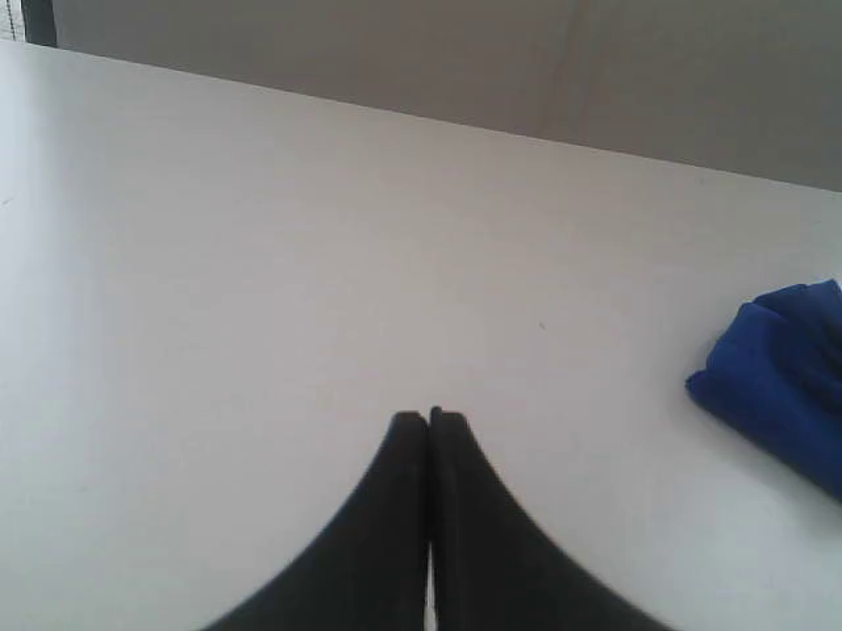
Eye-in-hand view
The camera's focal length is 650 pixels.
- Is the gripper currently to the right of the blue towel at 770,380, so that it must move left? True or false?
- false
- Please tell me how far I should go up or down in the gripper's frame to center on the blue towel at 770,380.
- 12.2 cm down
